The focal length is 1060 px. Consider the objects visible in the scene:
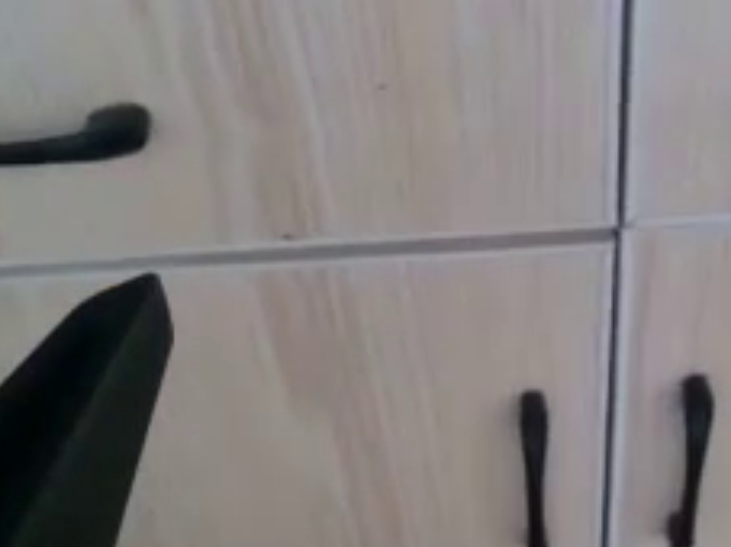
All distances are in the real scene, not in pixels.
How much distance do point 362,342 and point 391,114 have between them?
0.126 m

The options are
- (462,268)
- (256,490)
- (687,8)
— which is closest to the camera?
(687,8)

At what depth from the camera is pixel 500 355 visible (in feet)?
1.538

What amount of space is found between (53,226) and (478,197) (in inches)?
6.20

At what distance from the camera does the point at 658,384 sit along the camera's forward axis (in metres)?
0.487

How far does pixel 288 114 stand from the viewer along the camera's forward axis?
0.371m

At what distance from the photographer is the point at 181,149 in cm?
38.3

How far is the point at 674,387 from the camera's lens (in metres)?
0.489

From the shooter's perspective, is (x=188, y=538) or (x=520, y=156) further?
(x=188, y=538)

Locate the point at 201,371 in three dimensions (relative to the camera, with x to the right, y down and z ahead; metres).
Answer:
(-0.071, 0.044, 0.480)

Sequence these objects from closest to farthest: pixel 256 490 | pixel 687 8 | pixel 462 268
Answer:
pixel 687 8 → pixel 462 268 → pixel 256 490

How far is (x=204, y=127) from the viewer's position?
37.5cm

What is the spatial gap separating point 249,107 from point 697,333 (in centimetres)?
22.2

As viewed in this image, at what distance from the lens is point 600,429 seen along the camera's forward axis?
51.4 centimetres

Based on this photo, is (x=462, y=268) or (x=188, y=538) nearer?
(x=462, y=268)

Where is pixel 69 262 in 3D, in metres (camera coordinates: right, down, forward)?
(-0.112, -0.003, 0.427)

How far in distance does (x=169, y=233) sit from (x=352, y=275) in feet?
0.236

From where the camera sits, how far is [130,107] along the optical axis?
1.209ft

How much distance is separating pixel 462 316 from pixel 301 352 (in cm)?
7.3

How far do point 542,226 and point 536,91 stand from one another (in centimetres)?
6.5

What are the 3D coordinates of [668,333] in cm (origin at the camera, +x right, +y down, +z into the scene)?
(13.5, 2.6, 45.9)

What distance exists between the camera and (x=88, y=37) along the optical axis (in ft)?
1.151
